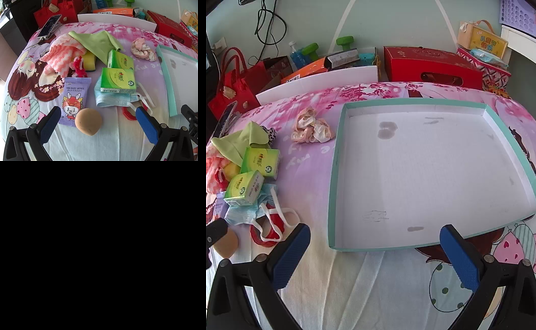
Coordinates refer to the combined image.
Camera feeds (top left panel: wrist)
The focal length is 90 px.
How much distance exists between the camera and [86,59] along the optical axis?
201 mm

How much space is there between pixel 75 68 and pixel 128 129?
16.9 centimetres

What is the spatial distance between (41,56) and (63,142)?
0.880 feet

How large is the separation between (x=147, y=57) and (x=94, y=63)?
0.154m

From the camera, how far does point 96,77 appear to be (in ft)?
0.693

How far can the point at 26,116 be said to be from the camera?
163 mm

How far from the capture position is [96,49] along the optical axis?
0.186 m

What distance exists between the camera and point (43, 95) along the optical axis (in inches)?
7.57

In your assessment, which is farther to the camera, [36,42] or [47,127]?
[36,42]

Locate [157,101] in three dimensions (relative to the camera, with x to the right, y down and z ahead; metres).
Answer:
(0.143, 0.050, 0.176)

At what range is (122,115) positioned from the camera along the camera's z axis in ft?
0.550

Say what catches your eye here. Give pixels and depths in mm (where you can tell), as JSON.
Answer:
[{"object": "tan egg-shaped sponge", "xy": [88, 121], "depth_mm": 137}, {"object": "blue face mask", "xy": [112, 99], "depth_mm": 164}, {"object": "baby wipes pack", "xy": [75, 99], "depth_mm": 167}, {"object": "yellow sponge", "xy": [89, 62], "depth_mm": 199}, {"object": "crumpled pink scrunchie", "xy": [143, 49], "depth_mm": 224}, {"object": "red ring", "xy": [128, 114]}]

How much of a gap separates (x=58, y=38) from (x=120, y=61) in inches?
5.86

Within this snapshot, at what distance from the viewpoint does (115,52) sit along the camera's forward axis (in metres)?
0.188

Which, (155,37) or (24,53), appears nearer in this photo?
(24,53)

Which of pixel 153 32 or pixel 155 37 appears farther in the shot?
pixel 153 32

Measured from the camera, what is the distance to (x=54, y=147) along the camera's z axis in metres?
0.134

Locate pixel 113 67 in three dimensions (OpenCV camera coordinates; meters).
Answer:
(0.030, -0.027, 0.179)
